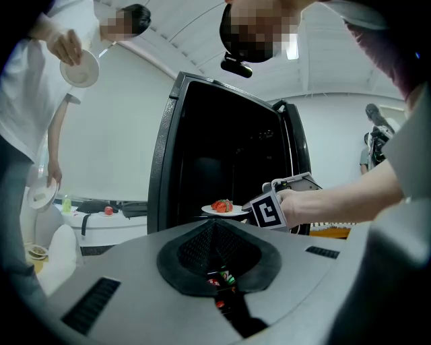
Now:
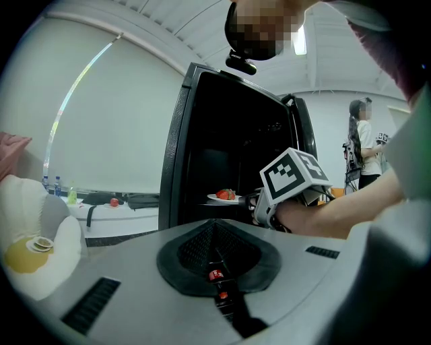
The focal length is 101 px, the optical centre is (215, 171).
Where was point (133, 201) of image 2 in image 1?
[127, 210]
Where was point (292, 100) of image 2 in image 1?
[284, 106]
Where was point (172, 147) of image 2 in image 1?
[159, 160]
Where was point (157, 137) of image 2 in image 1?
[151, 144]
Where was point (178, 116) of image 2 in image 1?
[164, 128]
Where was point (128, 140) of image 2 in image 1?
[123, 147]
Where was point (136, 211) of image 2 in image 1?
[131, 220]
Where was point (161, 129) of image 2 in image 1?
[155, 136]
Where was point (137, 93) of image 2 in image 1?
[132, 100]
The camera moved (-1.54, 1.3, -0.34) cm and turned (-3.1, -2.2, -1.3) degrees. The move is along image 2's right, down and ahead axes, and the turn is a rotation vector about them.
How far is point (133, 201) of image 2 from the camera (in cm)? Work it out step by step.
Match in image 1: (127, 210)
Lens distortion: too large to triangulate
Depth ~ 79.6 cm
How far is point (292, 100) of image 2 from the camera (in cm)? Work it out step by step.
Match in image 1: (284, 106)
Lens distortion: too large to triangulate
Depth ~ 26.5 cm
